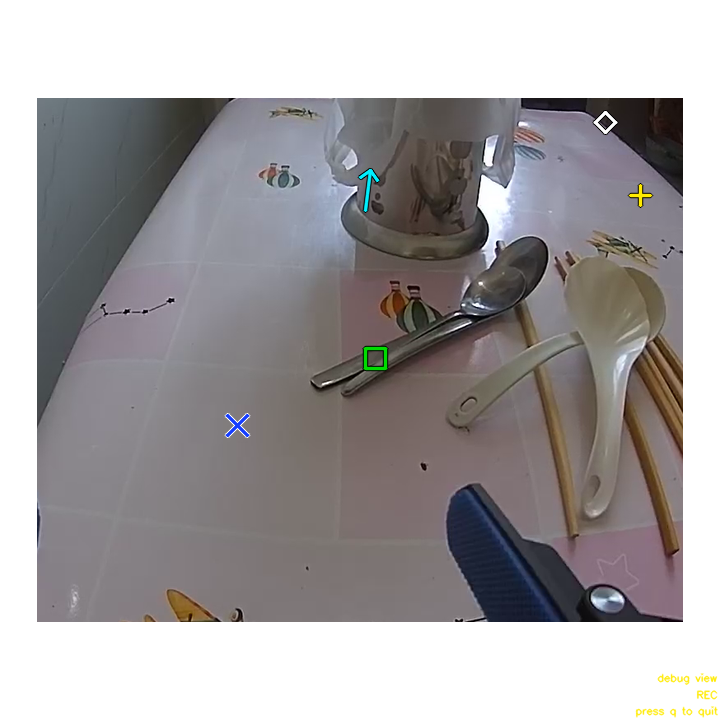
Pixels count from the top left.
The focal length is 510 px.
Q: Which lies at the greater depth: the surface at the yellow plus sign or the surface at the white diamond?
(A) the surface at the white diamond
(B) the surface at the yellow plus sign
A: (A) the surface at the white diamond
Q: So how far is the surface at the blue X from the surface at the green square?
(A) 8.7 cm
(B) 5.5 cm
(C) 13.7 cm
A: (A) 8.7 cm
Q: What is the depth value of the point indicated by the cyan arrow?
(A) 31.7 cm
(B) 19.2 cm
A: (A) 31.7 cm
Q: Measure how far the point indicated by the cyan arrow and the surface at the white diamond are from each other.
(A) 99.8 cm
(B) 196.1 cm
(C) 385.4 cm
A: (A) 99.8 cm
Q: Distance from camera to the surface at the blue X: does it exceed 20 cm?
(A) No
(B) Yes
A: (B) Yes
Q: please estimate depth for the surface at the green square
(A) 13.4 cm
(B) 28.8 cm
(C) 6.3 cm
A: (B) 28.8 cm
